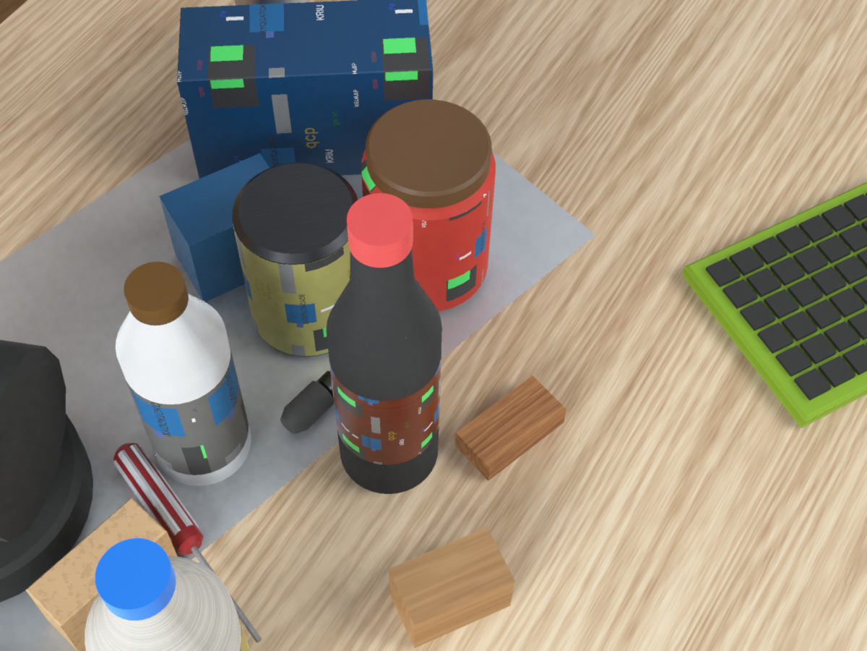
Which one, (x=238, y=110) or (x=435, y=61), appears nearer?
(x=238, y=110)

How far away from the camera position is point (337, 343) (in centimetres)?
63.6

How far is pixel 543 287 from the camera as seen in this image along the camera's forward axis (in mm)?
832

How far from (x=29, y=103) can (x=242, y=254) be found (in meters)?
0.28

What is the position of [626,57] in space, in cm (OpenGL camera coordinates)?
(14.5, 20.1, -94.4)

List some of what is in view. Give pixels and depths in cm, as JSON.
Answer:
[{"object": "bottle", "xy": [384, 354], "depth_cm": 62.4}]

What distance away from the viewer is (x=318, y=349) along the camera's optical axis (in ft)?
2.59

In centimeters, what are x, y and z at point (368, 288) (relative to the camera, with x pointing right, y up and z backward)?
(-3.1, 1.8, -59.3)

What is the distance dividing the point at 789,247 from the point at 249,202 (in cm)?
35.8

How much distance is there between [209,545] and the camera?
28.80 inches

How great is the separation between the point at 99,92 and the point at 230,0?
13.0cm

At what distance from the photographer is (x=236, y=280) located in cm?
82.1

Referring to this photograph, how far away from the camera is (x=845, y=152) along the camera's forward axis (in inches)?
35.32

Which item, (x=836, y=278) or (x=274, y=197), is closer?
(x=274, y=197)

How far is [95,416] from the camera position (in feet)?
2.55

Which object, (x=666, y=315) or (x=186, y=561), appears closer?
(x=186, y=561)

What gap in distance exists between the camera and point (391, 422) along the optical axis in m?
0.67

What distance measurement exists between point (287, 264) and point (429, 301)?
11.0cm
